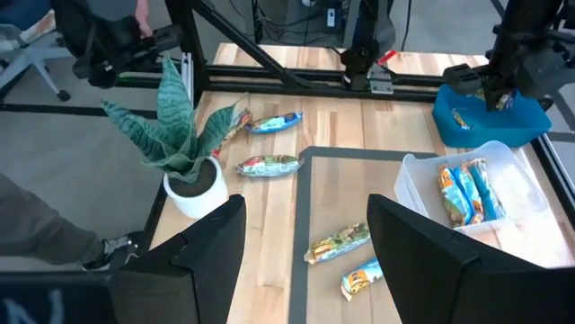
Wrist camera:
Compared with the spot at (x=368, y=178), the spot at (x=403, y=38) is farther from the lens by 1.577 metres.
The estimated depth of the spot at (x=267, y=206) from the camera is 0.533 metres.
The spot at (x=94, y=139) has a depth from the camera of 1.653 metres.
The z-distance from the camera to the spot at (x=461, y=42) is 2.135 metres.
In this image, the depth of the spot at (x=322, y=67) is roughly 0.742 metres.
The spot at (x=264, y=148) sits 0.606 metres from the camera.
